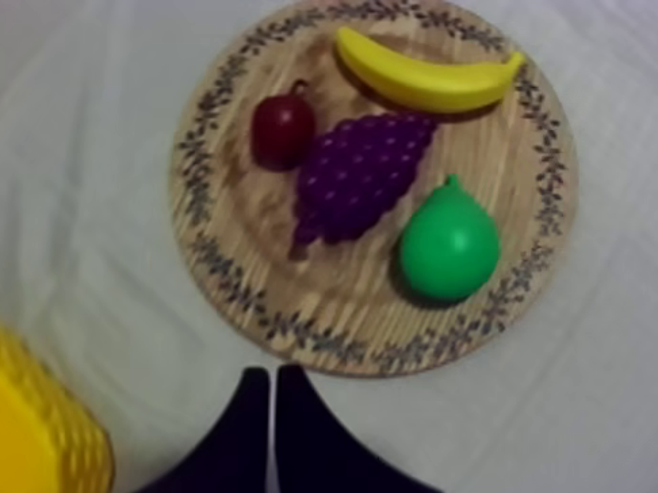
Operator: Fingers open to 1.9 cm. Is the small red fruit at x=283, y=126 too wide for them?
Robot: Yes.
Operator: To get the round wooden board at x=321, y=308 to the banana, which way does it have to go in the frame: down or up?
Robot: Up.
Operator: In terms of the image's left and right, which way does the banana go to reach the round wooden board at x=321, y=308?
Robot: Left.
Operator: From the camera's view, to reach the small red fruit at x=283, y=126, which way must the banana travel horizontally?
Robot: Left.
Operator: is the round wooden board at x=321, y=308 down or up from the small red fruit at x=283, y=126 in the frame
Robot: Down.
